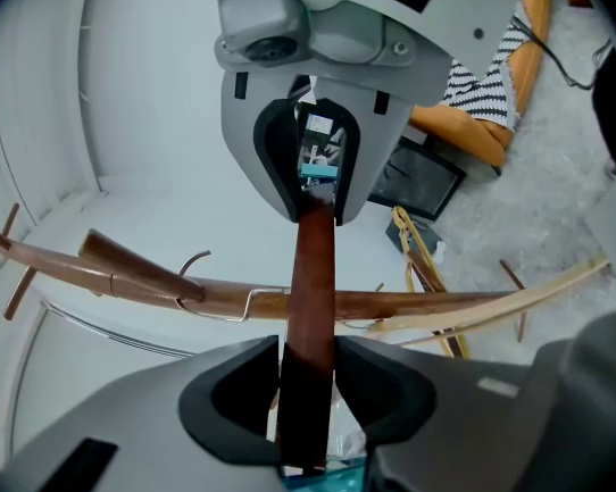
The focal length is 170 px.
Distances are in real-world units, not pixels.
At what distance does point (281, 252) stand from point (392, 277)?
0.73 m

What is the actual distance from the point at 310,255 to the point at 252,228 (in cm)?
100.5

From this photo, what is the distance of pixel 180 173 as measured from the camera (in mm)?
1072

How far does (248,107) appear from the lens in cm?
7.0

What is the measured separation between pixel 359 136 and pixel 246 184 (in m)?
1.35

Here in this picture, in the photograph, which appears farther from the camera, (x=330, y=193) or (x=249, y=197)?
(x=249, y=197)

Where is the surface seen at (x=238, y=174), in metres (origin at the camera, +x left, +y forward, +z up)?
(0.510, 1.161, 0.532)

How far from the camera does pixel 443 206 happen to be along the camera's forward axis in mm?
988

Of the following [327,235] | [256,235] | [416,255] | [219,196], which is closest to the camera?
[327,235]

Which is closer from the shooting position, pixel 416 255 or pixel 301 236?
pixel 301 236

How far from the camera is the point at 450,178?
0.85m

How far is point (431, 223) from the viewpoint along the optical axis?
1.11 metres

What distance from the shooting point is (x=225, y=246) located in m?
0.90

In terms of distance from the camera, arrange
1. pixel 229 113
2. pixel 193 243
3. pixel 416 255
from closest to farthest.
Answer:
pixel 229 113 < pixel 416 255 < pixel 193 243

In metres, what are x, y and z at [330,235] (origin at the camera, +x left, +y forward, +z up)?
(-0.015, 0.118, 0.007)

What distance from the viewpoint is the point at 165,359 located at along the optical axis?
0.56 metres

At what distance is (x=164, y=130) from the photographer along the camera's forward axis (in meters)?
0.85

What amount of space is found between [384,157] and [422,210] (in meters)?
1.18

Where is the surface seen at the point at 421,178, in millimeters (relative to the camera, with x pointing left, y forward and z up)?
(-651, 863, 390)

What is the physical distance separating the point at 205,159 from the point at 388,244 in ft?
4.96

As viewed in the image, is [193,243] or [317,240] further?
[193,243]

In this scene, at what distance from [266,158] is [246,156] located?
1.3 centimetres

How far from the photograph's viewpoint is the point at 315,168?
161 mm
